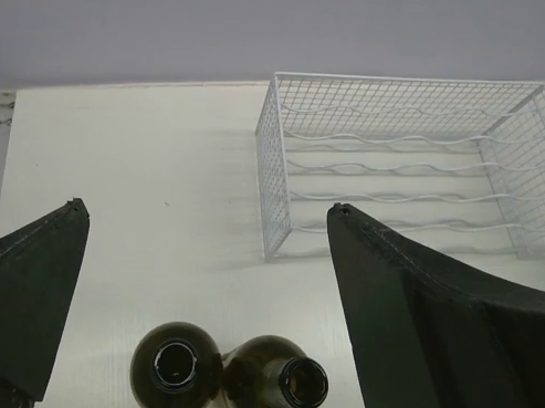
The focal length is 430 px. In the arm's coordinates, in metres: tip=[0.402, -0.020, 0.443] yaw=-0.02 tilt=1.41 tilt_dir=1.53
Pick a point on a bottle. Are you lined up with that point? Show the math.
Bottle: pixel (176, 363)
Going straight down, the gripper lands at: (186, 329)
Offset right in the picture ≈ -0.007 m
Offset up in the picture ≈ -0.035 m
Picture right, in the arm's axes = (cos(yaw), sin(yaw)) = (cos(-0.02), sin(-0.02)) = (1.000, -0.020)
Picture up, in the arm's axes = (-sin(yaw), cos(yaw)) = (0.020, 1.000)
Move = offset right × picture right + offset up × picture up = -0.007 × (1.000, -0.020) + (-0.035) × (0.020, 1.000) = (-0.008, -0.035) m
Goal = tip + move = (0.402, -0.020) + (-0.008, -0.035) = (0.394, -0.055) m
Distance to move = √((-0.008)² + (-0.035)²) = 0.036 m
Lined up (within 0.02 m)? 0.036 ≥ 0.02, so no
